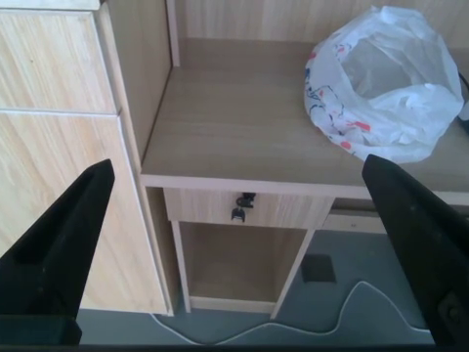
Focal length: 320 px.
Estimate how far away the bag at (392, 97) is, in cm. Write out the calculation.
Physical size ~ 27.4 cm
Opposite edges: (335, 31), (435, 147)
Size in the image = sqrt((435 - 335)**2 + (147 - 31)**2) = 153 px
Distance from the camera = focal length * physical size / size in the image = 320 * 27.4 / 153 = 57.3 cm
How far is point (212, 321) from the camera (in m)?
1.001
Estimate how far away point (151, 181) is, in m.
0.503
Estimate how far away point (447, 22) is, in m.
0.702
